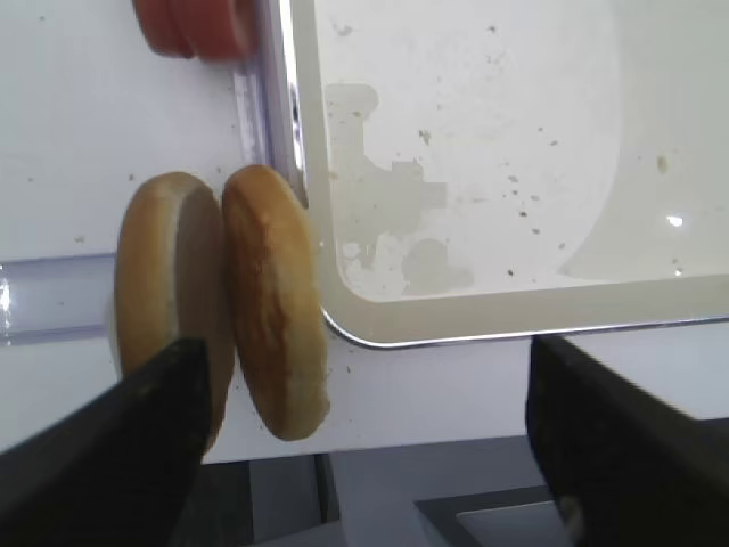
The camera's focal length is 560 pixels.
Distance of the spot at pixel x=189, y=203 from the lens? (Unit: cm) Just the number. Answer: 16.1
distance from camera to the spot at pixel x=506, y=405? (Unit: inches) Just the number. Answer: 9.9
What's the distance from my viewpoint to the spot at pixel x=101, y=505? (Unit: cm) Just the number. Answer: 7.5
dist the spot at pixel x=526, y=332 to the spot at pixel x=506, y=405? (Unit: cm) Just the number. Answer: 5.3
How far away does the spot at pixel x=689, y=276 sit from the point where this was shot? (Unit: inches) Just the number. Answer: 9.4
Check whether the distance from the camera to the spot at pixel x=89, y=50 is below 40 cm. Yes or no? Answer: Yes.
